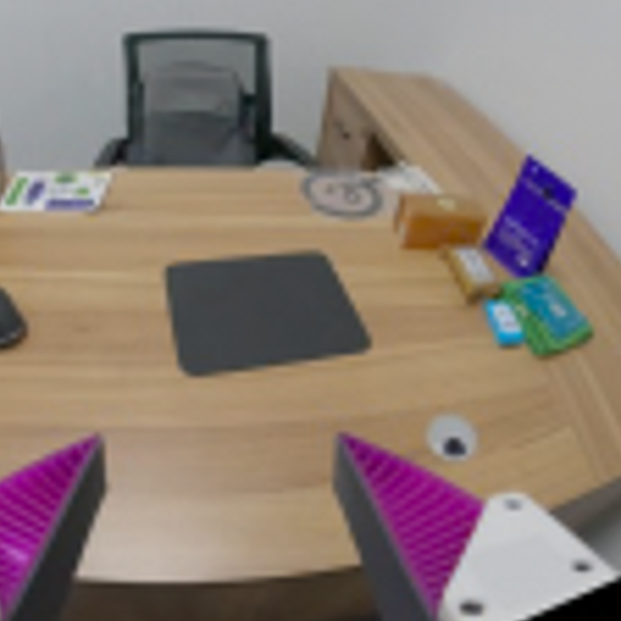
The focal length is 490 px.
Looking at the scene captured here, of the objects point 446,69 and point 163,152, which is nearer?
point 163,152

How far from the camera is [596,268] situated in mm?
921

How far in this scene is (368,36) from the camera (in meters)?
1.812

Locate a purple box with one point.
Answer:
(529, 207)

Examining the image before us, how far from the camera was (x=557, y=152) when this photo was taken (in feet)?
3.893

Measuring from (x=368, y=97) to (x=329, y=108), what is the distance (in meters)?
0.268

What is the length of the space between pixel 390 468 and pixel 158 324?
1.713 ft

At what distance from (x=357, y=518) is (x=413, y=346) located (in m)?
0.552

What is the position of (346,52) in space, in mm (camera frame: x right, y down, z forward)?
(189, -1070, 1844)

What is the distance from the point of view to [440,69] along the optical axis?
1704 mm

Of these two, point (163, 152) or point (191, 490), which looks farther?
point (163, 152)

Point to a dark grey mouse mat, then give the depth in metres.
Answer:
[263,318], 0.655 metres

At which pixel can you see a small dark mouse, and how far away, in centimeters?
(2,318), 52.3 centimeters

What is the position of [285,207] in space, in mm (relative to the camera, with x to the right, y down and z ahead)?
(-42, -184, 861)

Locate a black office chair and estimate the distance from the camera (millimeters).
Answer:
(191, 97), 1160 millimeters

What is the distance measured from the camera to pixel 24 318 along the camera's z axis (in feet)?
1.863

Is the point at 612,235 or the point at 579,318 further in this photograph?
the point at 612,235

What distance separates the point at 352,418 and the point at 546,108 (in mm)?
1132

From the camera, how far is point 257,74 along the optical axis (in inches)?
50.66

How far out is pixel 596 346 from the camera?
745mm

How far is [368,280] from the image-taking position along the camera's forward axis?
75.9 cm
